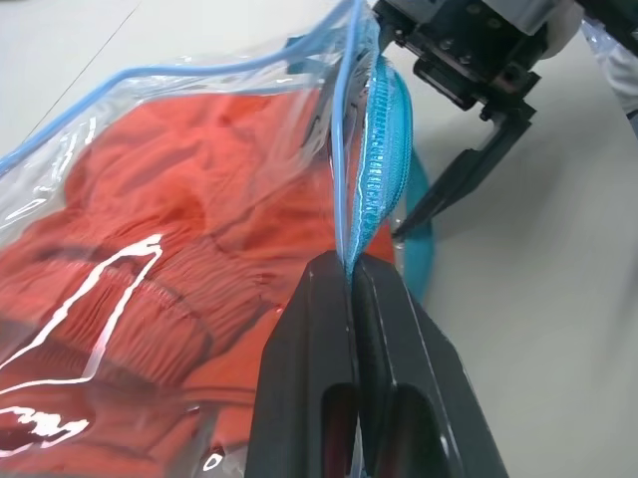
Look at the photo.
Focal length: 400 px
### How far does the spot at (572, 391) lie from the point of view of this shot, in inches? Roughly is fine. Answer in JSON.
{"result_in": 6}

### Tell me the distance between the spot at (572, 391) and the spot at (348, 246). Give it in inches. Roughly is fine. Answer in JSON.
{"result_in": 5}

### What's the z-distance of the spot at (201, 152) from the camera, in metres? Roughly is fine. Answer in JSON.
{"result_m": 0.22}

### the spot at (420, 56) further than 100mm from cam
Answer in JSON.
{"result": true}

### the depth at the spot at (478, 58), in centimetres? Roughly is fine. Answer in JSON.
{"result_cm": 16}

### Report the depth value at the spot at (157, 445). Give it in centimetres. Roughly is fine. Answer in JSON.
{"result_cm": 14}

